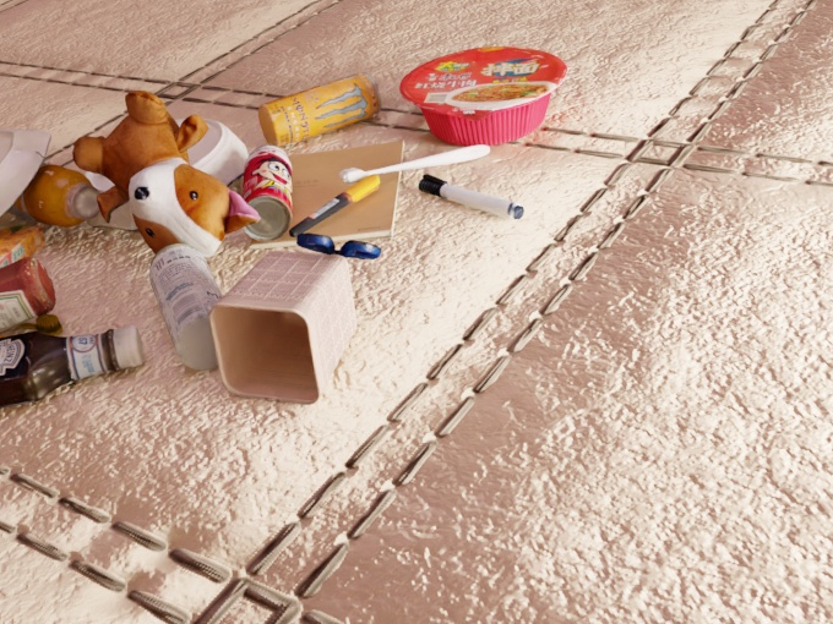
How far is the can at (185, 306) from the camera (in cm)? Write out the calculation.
Opposite edges: (168, 246), (214, 369)
True span parallel to the image plane ≈ 12.1 cm
Span in pixels = √((214 − 168)² + (369 − 246)²) = 131 px
Focal length ≈ 1120 px
Distance = focal length × true span / span in pixels = 1120 × 12.1 / 131 = 103.5 cm
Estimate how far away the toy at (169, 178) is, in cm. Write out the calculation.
Opposite edges: (126, 93), (215, 253)
True span parallel to the image plane ≈ 18.7 cm
Span in pixels = √((215 − 126)² + (253 − 93)²) = 183 px
Distance = focal length × true span / span in pixels = 1120 × 18.7 / 183 = 114.4 cm
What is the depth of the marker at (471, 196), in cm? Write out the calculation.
Opposite edges: (419, 181), (522, 215)
True span parallel to the image plane ≈ 11.2 cm
Span in pixels = √((522 − 419)² + (215 − 181)²) = 108 px
Distance = focal length × true span / span in pixels = 1120 × 11.2 / 108 = 116.1 cm
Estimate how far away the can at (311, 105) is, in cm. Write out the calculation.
Opposite edges: (261, 129), (376, 91)
True span parallel to the image plane ≈ 14.8 cm
Span in pixels = √((376 − 261)² + (129 − 91)²) = 121 px
Distance = focal length × true span / span in pixels = 1120 × 14.8 / 121 = 137.0 cm
